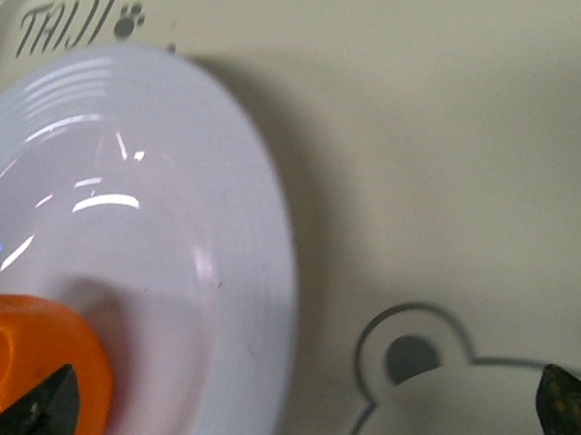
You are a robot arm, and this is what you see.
<question>For this image, determine the depth of point column 319, row 191. Measure in centimetres. Leave out the unit.</question>
<answer>19.2</answer>
<question>For this image, determine the depth of point column 192, row 385. Measure in centimetres. Leave out the unit.</question>
<answer>19.1</answer>
<question>For this image, determine the depth of point column 383, row 201. Measure in centimetres. Leave out the unit.</question>
<answer>17.9</answer>
<question>For this image, determine the depth of point column 41, row 244. Measure in centimetres. Leave out the unit.</question>
<answer>25.8</answer>
